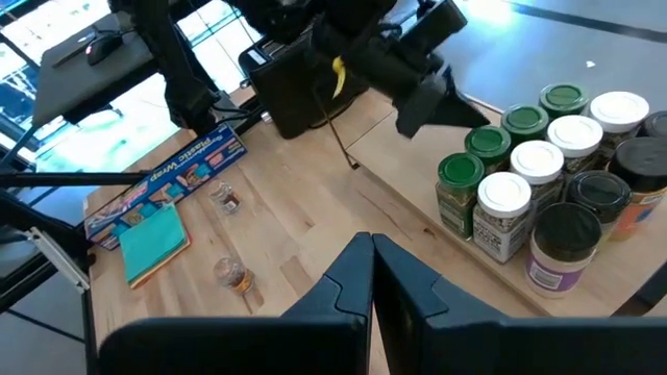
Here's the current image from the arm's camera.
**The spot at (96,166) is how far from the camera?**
262.5 cm

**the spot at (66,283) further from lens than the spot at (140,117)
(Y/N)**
N

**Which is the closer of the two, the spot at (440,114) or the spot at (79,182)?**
the spot at (440,114)

